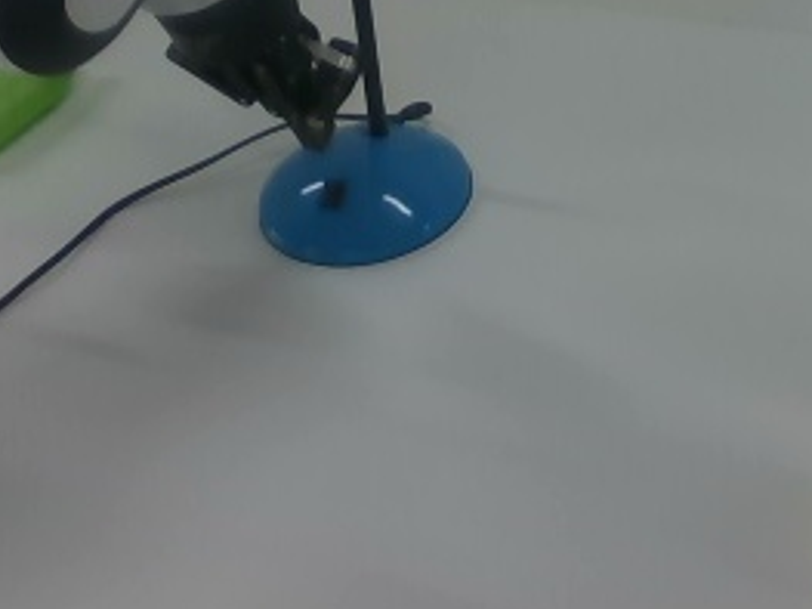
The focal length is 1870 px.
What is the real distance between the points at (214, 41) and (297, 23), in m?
0.050
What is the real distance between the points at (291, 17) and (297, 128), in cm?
11.2
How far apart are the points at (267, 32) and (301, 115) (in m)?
0.095
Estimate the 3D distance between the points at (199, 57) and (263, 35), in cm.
3.8
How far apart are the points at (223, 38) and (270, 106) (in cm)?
10.8
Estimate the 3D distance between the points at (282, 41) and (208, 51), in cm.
4.3
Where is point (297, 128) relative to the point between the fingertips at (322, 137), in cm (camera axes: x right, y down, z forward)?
-1.2, -0.6, -2.4
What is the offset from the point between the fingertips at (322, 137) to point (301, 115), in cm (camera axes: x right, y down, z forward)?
-0.8, -1.4, -4.5
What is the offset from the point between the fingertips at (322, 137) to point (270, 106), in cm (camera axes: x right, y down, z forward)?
-2.6, -1.9, -4.0
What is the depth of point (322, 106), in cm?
105.7
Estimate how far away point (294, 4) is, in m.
1.010
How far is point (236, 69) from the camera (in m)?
1.046
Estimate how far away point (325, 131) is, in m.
1.101
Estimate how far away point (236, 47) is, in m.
0.992
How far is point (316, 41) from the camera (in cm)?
102.7
